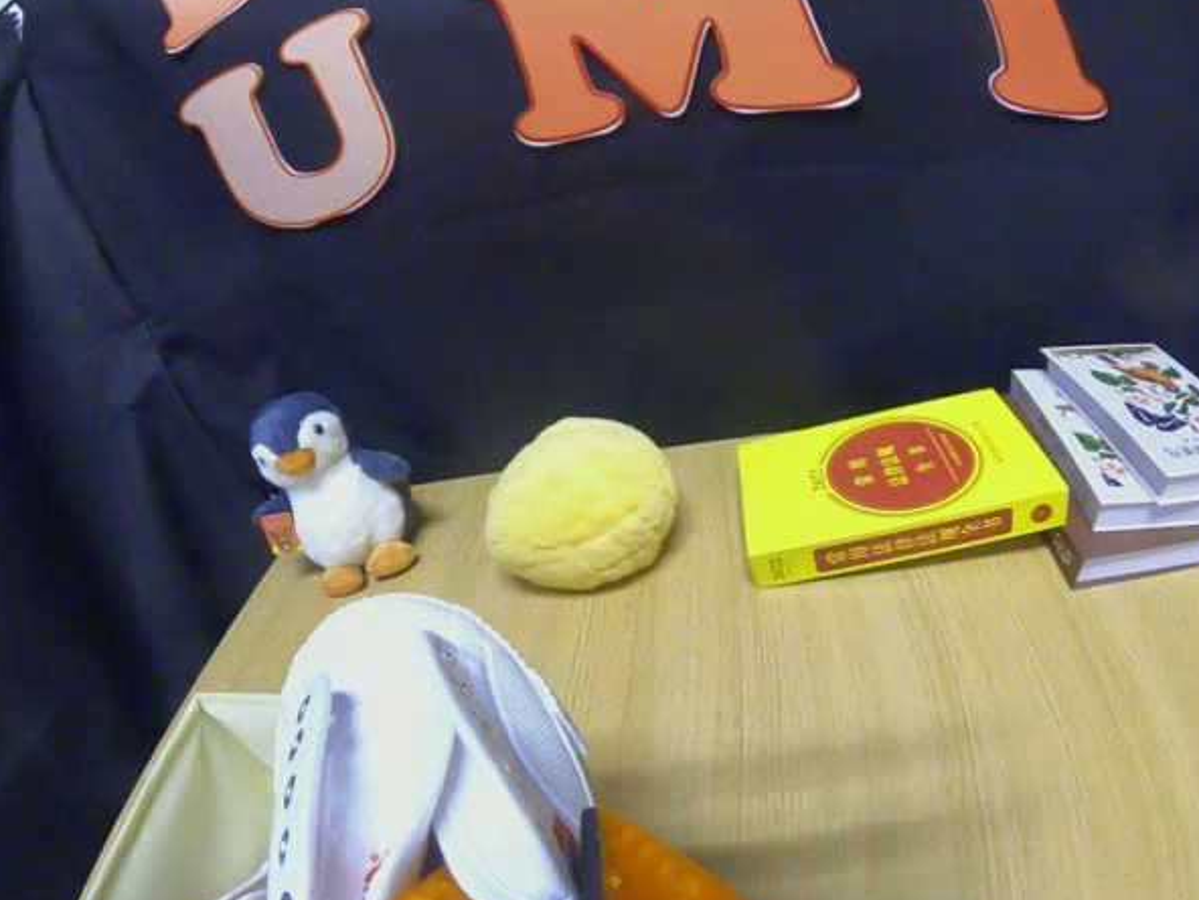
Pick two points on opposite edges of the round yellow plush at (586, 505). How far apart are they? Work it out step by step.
Physical size ≈ 15.9 cm
Opposite edges: (487, 505), (677, 505)
Size in pixels = 677 - 487 = 190 px
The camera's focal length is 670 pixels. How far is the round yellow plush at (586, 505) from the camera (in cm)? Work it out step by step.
Depth = focal length × physical size / size in pixels = 670 × 15.9 / 190 = 56.1 cm
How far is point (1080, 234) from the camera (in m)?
0.475
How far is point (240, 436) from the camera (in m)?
0.986
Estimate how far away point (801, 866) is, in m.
0.335
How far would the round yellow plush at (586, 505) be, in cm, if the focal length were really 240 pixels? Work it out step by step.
Depth = focal length × physical size / size in pixels = 240 × 15.9 / 190 = 20.1 cm
